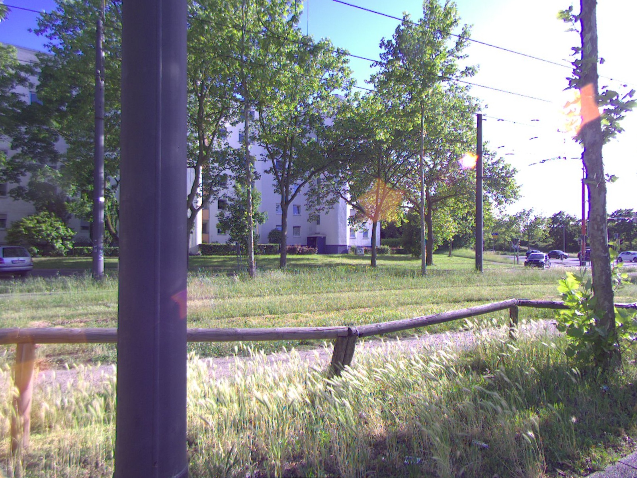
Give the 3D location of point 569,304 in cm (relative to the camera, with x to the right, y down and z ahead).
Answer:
(282, 71, 448)

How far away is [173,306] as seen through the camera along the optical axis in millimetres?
7740

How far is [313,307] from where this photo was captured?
8.64 meters

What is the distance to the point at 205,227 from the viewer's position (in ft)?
152

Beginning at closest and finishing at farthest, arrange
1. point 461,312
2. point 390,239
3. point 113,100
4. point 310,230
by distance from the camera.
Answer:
point 113,100 < point 461,312 < point 310,230 < point 390,239

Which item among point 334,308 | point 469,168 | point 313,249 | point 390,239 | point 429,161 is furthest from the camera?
point 390,239

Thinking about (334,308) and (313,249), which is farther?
(313,249)

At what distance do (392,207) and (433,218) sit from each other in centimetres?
691

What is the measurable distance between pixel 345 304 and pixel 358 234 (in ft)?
167

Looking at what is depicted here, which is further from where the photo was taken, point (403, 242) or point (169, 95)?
point (403, 242)

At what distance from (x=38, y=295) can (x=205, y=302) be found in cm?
449

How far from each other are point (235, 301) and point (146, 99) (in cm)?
713

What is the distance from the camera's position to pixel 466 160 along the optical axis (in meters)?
29.3

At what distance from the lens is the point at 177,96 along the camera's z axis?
195cm

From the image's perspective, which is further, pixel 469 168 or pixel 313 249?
pixel 313 249

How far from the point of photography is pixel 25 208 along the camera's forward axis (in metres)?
35.3

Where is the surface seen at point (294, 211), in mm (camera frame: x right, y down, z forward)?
(-3287, -3606, 53107)

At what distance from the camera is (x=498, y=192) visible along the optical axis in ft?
116

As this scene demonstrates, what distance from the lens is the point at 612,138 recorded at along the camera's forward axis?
14.5ft

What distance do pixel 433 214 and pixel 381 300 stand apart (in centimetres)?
3410

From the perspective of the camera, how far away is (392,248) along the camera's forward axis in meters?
58.2

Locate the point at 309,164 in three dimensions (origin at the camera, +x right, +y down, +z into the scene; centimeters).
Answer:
(-65, -536, 2937)

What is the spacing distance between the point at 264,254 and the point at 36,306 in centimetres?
2957
